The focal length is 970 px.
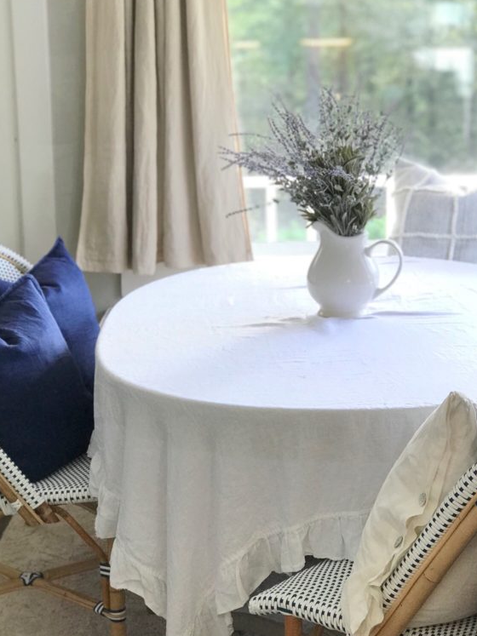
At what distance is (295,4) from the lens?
19.5 ft

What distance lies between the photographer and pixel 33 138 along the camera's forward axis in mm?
3590

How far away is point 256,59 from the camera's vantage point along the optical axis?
598 centimetres

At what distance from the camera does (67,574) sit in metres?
2.35

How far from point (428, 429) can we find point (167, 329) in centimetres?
97

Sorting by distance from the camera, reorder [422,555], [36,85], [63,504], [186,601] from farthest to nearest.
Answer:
[36,85] > [63,504] > [186,601] > [422,555]

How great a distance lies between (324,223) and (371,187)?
0.14m

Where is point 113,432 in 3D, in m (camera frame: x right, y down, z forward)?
(-0.25, 0.23, 1.95)

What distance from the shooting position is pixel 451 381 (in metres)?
1.82

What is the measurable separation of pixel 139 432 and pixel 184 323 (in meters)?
0.53

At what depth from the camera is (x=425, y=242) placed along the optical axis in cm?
329

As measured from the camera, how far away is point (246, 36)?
19.5 feet

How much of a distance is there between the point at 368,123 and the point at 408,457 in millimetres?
998

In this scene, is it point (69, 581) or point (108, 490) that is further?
point (69, 581)

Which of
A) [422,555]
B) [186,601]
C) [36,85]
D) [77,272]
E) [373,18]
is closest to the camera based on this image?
[422,555]

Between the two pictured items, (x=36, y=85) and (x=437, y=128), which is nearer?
(x=36, y=85)

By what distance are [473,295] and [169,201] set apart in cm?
135

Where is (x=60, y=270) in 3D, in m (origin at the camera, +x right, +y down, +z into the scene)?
(-0.47, -0.13, 2.57)

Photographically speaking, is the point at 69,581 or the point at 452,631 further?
the point at 69,581

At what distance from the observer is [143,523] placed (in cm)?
185

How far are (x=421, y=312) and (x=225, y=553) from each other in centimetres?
86

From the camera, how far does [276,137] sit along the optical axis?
7.41ft

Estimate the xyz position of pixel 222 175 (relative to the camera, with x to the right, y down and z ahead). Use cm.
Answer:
(-6, -52, 350)
